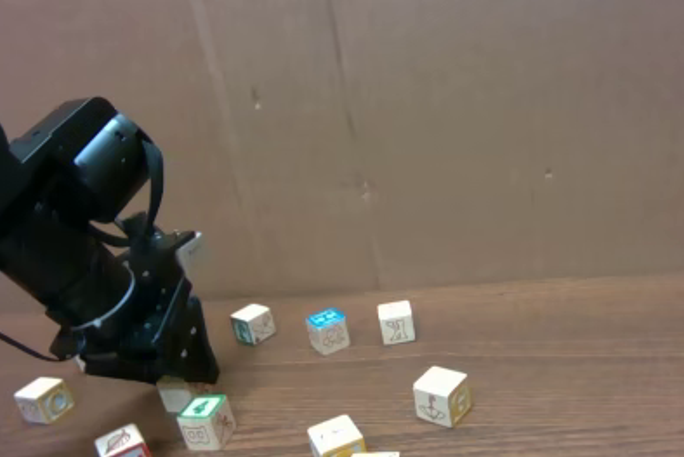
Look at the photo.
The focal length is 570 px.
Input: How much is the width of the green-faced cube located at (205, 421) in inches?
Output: 1.7
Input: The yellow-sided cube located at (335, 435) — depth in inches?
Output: 14.7
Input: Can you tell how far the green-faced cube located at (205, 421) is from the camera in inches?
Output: 16.4
